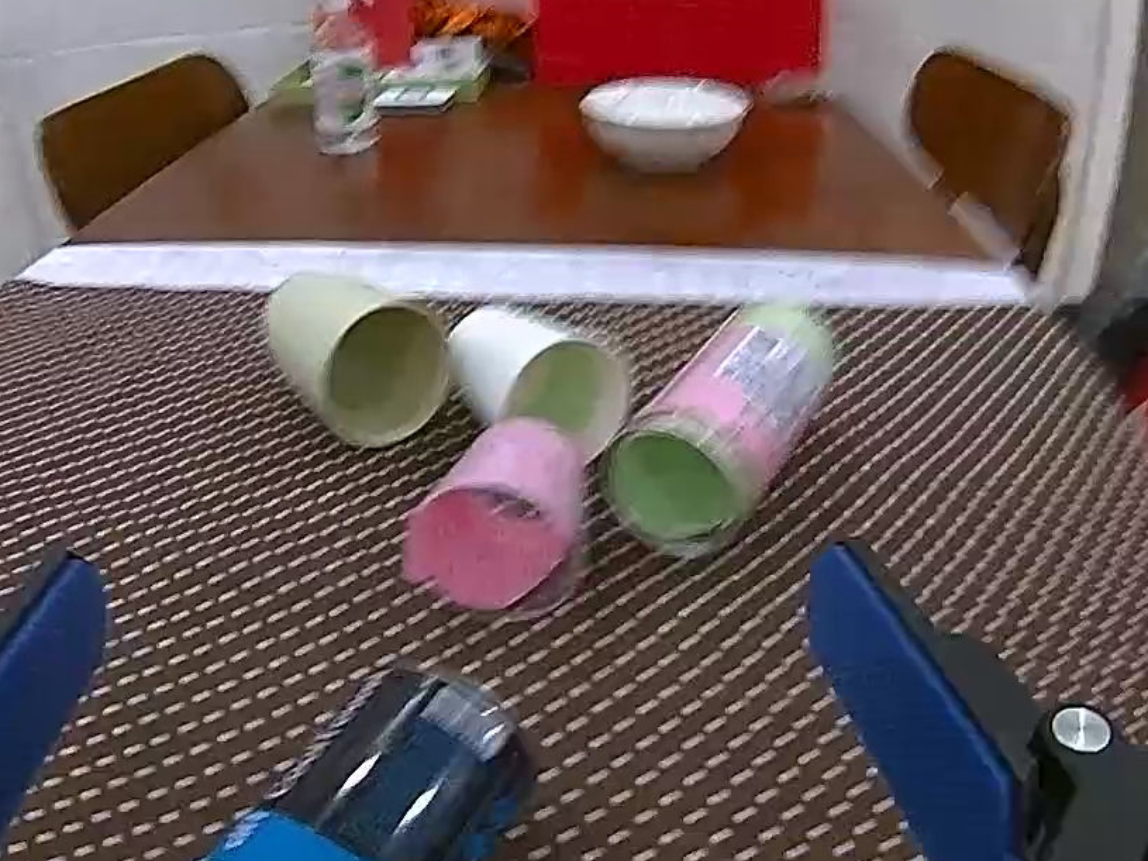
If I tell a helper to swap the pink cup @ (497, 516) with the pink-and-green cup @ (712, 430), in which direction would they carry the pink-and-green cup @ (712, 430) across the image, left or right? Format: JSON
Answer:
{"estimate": "left"}
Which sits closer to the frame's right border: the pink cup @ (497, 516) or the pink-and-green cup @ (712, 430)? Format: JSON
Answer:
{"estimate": "the pink-and-green cup"}
